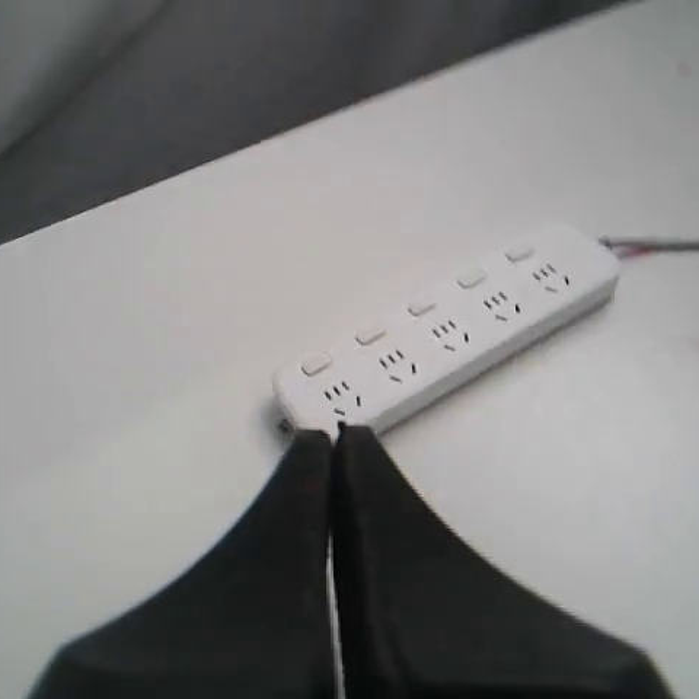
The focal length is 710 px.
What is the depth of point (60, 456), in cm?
46.5
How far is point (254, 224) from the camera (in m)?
0.576
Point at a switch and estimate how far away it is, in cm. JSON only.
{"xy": [312, 364], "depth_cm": 44.7}
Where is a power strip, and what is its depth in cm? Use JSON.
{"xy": [404, 360], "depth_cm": 44.2}
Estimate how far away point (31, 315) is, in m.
0.543
